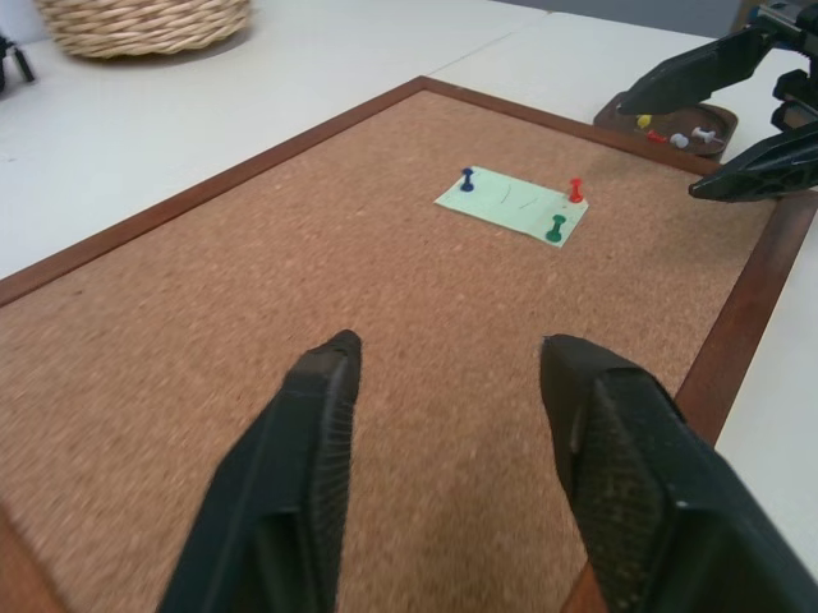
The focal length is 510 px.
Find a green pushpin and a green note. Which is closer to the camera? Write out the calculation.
Green pushpin: pixel (552, 235), depth ~ 25.9 cm
Green note: pixel (513, 203), depth ~ 28.6 cm
Compare the depths: 25.9 < 28.6
Closer to the camera: green pushpin
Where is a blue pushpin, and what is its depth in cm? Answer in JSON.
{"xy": [467, 185], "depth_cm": 29.7}
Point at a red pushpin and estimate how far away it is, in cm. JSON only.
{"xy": [575, 197], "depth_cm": 28.5}
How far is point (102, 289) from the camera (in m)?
0.24
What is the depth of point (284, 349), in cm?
21.0
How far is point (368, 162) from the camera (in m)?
0.32
